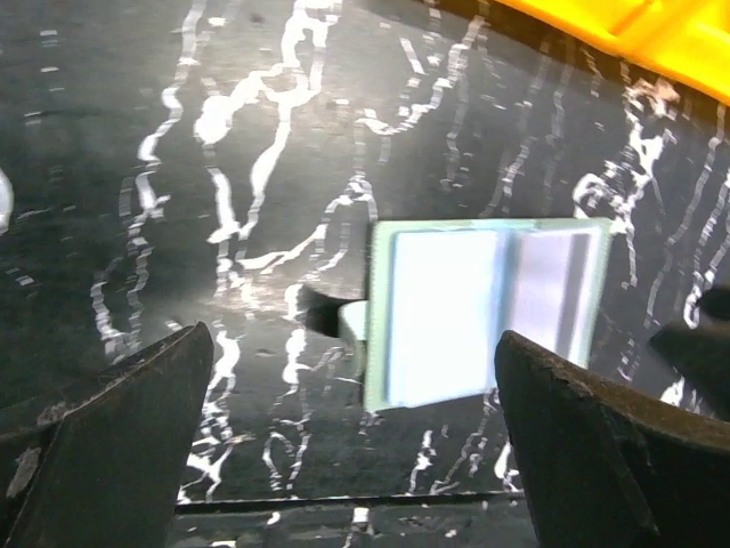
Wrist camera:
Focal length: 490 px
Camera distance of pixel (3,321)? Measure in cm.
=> Somewhere near 19.4 cm.
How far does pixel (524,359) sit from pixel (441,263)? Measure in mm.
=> That's roughly 142 mm.
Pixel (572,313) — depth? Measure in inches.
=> Roughly 12.0 in from the viewpoint.
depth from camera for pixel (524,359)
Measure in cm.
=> That's 12.3 cm.
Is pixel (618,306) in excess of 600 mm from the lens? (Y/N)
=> N
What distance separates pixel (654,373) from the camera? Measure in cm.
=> Depth: 36.9 cm.
